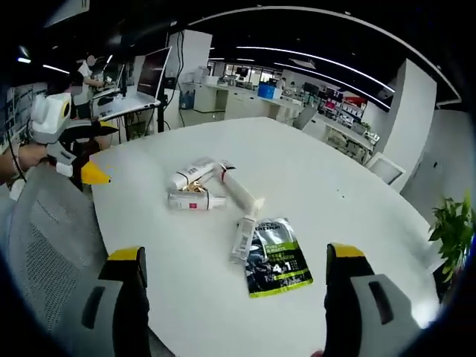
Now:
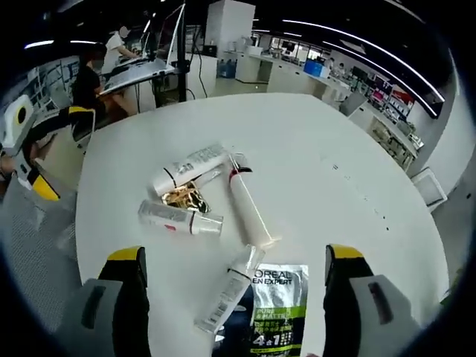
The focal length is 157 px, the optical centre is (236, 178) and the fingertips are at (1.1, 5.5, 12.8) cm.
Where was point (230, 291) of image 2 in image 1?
[246, 229]
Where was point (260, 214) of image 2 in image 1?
[248, 191]
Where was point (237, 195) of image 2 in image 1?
[230, 184]
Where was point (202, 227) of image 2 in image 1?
[214, 203]
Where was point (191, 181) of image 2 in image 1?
[196, 180]
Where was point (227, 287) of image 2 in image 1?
[244, 226]
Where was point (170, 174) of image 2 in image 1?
[184, 175]
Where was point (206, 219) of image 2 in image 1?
[215, 197]
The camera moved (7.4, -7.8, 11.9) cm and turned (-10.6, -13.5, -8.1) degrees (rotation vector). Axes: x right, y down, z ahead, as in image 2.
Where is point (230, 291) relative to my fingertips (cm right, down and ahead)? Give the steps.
Match in image 1: (246, 229)
Lens distortion: too large to triangulate
Depth ≈ 13.7 cm
Right of the camera ≈ -0.6 cm
Down from the camera ≈ 12.3 cm
Offset = (right, down, depth) − fingertips = (-0.6, 12.3, 13.7) − (1.1, 5.5, 12.8) = (-1.7, 6.8, 0.9) cm
Between the fingers? no
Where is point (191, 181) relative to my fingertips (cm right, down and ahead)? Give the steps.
Match in image 1: (196, 180)
Lens distortion: small
With the camera's turn undone = (196, 180) rotated by (10.6, 13.5, 8.1) degrees = (236, 148)
Shift in x = 236 − 191 = 45 px
Pixels from centre = 236 − 236 = 0 px
Depth = (focal length × move right − pixels from centre × move ahead) ÷ shift = (157 × 7.4 − 0 × 11.9) ÷ 45 = (1161.8 − 0) ÷ 45 = 1161.8 ÷ 45 = 25.8 cm
Right of the camera = (x − centre x) × depth ÷ focal length = (191 − 236) × 25.8 ÷ 157 = -7.4 cm
Down from the camera = (y − centre y) × depth ÷ focal length = (181 − 178) × 25.8 ÷ 157 = 0.5 cm
Offset = (right, down, depth) − fingertips = (-7.4, 0.5, 25.8) − (1.1, 5.5, 12.8) = (-8.5, -5.0, 13.0) cm
Between the fingers? no
